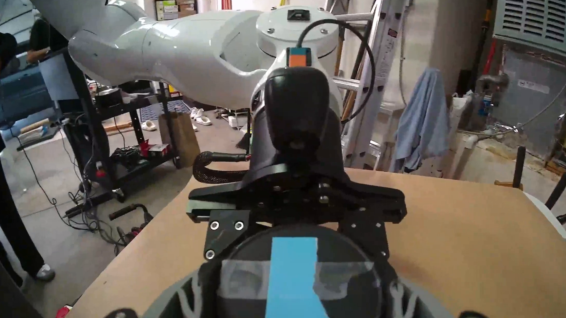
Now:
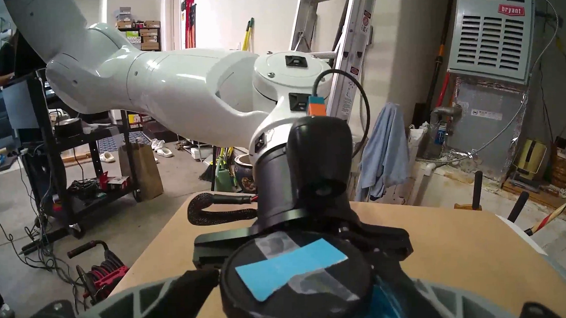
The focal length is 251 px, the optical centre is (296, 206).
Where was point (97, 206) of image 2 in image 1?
[139, 172]
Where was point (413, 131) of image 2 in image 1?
[456, 100]
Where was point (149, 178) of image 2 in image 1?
[187, 145]
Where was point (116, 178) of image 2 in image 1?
[156, 145]
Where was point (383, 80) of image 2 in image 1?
[424, 44]
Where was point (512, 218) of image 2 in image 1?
[551, 200]
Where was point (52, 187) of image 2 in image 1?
[94, 154]
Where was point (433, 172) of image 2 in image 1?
[474, 145]
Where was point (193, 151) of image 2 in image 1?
[230, 119]
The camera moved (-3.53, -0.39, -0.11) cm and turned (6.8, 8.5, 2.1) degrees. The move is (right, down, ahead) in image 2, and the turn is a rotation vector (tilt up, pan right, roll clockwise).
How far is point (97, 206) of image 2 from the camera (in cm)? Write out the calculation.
Match in image 1: (139, 172)
Lens distortion: too large to triangulate
Depth by eye ~ 161.4 cm
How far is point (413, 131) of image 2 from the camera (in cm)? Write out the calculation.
Match in image 1: (456, 100)
Lens distortion: too large to triangulate
Depth by eye ~ 131.1 cm
